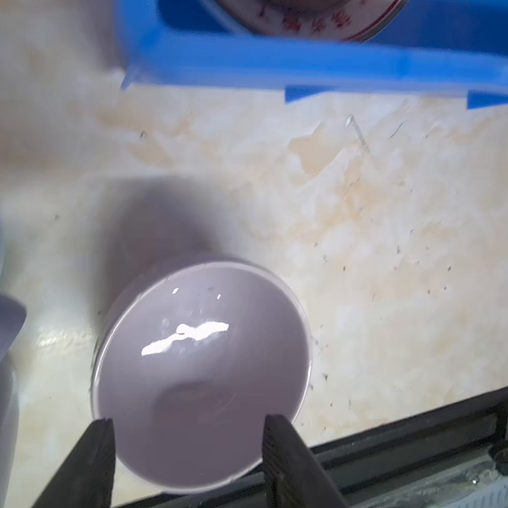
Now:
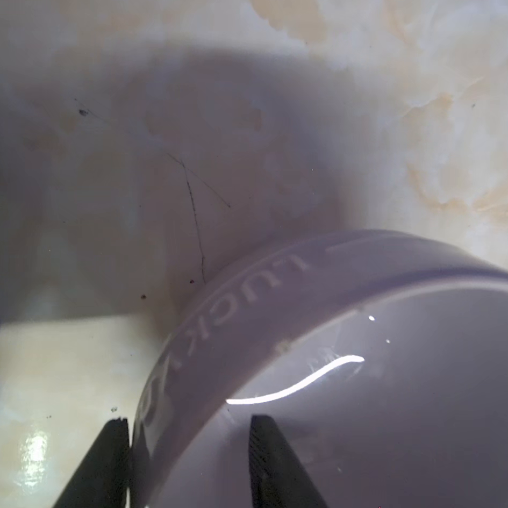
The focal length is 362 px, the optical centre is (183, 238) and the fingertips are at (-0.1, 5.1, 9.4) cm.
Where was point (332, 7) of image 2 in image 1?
[174, 151]
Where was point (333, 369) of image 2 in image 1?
[209, 335]
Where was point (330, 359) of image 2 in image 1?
[195, 324]
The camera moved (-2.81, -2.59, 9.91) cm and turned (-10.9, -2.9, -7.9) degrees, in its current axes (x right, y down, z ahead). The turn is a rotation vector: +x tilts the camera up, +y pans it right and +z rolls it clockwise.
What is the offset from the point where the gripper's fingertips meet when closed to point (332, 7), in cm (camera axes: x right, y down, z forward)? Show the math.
In image 1: (174, 151)
Lens distortion: small
Corrected for the turn = (174, 151) rotated by (10.9, 2.9, 7.9) degrees = (210, 75)
Disparity in x = 210 - 332 = -122 px
Pixels from centre = 210 - 183 = 27 px
Depth = (focal length * move right - pixels from centre * move ahead) / disparity = (362 * (-2.81) - 27 * 9.91) / (-122) = (-1017.22 - 267.57) / (-122) = -1284.79 / (-122) = 10.5 cm
Right of the camera ≈ 4.4 cm
Down from the camera ≈ -6.2 cm
From the fingertips = (right, down, depth) - fingertips = (4.4, -6.2, 10.5) - (-0.1, 5.1, 9.4) = (4.5, -11.3, 1.1) cm
Between the fingers? no
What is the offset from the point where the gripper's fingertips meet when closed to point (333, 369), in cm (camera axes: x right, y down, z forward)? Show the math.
In image 1: (209, 335)
Lens distortion: small
Corrected for the turn = (209, 335) rotated by (10.9, 2.9, 7.9) degrees = (218, 268)
Disparity in x = 218 - 333 = -115 px
Pixels from centre = 218 - 183 = 35 px
Depth = (focal length * move right - pixels from centre * move ahead) / disparity = (362 * (-2.81) - 35 * 9.91) / (-115) = (-1017.22 - 346.85) / (-115) = -1364.07 / (-115) = 11.9 cm
Right of the camera ≈ 4.9 cm
Down from the camera ≈ 4.0 cm
From the fingertips = (right, down, depth) - fingertips = (4.9, 4.0, 11.9) - (-0.1, 5.1, 9.4) = (5.0, -1.1, 2.5) cm
Between the fingers? no
